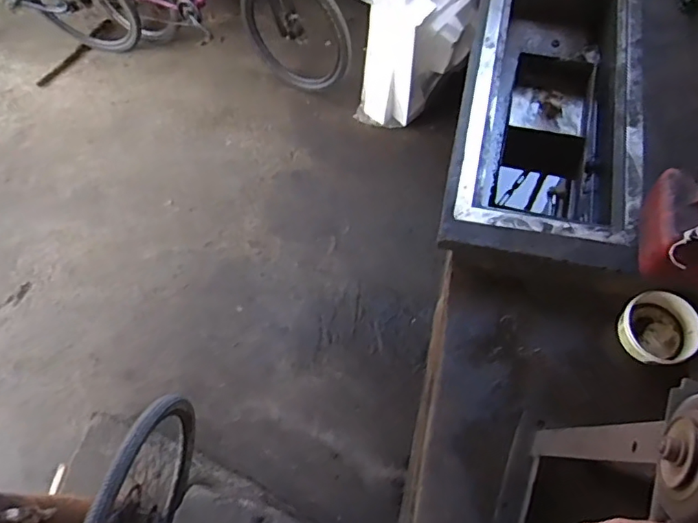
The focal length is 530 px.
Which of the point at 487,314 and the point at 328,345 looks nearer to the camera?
the point at 487,314

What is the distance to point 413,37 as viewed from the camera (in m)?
2.43

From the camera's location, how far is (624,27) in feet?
6.56

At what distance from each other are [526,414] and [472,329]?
28.3 centimetres

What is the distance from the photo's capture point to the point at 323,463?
2.31 meters

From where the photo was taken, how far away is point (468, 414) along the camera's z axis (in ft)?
4.81

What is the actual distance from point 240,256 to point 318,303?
0.63m

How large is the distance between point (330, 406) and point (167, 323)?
0.85 m

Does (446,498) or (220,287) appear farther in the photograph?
(220,287)

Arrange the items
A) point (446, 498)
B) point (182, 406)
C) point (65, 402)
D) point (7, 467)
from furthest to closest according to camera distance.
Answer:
point (65, 402), point (7, 467), point (182, 406), point (446, 498)

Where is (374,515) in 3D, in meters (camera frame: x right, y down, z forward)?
(0.106, 1.031, 2.132)

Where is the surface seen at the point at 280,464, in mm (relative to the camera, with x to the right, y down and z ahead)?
(-297, 891, 2325)

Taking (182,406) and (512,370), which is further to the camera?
(182,406)

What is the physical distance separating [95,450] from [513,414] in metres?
1.68

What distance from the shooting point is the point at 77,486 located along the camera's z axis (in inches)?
84.13

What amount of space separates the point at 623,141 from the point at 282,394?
67.92 inches

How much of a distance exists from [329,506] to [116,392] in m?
1.14

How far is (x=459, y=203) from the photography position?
1657mm

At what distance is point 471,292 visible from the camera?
1.60m

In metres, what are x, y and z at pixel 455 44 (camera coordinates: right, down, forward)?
(0.552, -1.120, 2.690)

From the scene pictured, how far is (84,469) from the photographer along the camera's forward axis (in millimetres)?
2159

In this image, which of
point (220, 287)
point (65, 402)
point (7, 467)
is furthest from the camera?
point (220, 287)
